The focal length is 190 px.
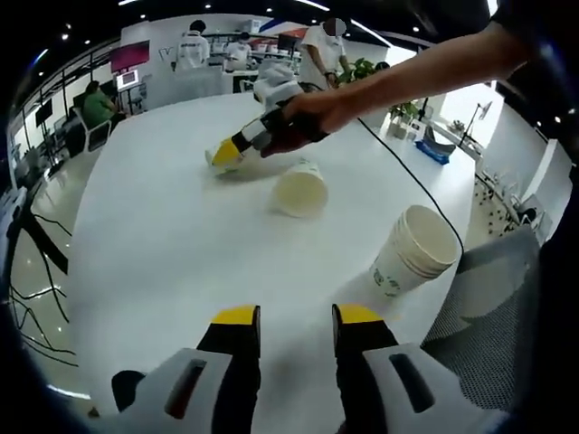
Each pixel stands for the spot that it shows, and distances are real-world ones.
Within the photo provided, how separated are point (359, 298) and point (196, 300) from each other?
0.19 metres

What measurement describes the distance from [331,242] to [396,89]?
25.1 centimetres

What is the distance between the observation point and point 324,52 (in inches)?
45.30

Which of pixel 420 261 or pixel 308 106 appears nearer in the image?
pixel 420 261

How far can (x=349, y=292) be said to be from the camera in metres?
0.21

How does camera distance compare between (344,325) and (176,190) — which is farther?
(176,190)

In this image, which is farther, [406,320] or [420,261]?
[406,320]

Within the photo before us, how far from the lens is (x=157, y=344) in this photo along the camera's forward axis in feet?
0.42

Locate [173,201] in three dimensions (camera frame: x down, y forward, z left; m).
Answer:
(-0.025, 0.269, 0.199)

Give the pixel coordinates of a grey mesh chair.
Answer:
[488,298]

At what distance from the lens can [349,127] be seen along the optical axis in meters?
0.65

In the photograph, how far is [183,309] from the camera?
16.4 cm

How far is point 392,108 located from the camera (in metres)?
0.70

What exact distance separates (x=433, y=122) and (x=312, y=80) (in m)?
2.61

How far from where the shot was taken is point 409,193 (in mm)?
391

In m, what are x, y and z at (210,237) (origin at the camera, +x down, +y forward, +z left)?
(0.028, 0.236, 0.112)

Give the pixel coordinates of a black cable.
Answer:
[408,171]

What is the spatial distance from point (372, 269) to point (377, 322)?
0.474 ft

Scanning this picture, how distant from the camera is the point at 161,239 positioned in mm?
218
